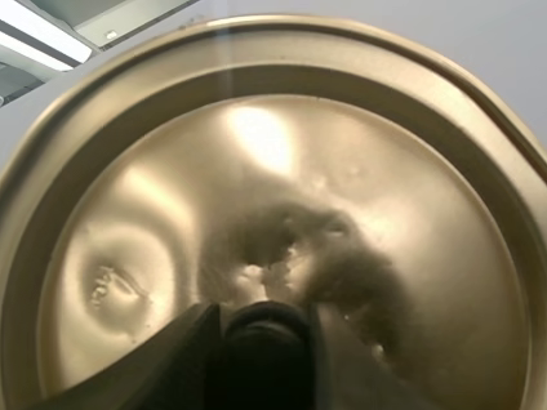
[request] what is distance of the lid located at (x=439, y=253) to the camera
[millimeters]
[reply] 132 millimeters
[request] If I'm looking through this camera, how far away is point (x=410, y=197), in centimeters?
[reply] 13.3 centimeters
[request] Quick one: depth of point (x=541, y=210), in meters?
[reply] 0.120 meters
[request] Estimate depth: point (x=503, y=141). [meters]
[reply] 0.121 meters
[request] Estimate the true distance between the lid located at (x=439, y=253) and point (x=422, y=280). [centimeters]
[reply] 0.9 centimeters
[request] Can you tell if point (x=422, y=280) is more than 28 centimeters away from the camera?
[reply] No
